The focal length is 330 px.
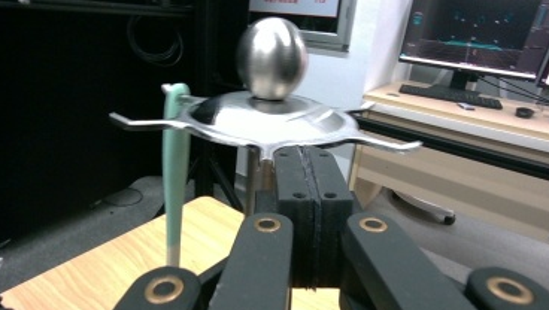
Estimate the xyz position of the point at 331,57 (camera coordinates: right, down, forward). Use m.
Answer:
(0.265, -0.452, 1.494)

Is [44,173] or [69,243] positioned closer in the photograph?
[44,173]

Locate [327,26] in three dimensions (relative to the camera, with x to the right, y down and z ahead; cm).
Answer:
(23.9, -58.4, 145.7)

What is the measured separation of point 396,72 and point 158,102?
1266mm

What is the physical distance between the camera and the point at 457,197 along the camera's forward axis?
1.357 meters

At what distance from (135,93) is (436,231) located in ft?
5.647

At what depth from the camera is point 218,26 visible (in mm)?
1485

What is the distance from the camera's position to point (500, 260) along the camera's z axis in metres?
1.578

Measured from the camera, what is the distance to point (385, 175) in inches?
59.96

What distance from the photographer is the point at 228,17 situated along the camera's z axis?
1442 millimetres

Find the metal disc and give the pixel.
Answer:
(272, 119)

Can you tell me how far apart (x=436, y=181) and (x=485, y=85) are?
76.3cm

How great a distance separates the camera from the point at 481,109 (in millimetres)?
1335

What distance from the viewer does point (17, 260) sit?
1358 millimetres

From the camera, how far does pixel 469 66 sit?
150.7 cm

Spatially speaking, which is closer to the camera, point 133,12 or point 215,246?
point 215,246

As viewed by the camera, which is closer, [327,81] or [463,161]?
[463,161]

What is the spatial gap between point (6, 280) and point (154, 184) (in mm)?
852

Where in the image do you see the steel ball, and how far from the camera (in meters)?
(272,57), 0.137 meters
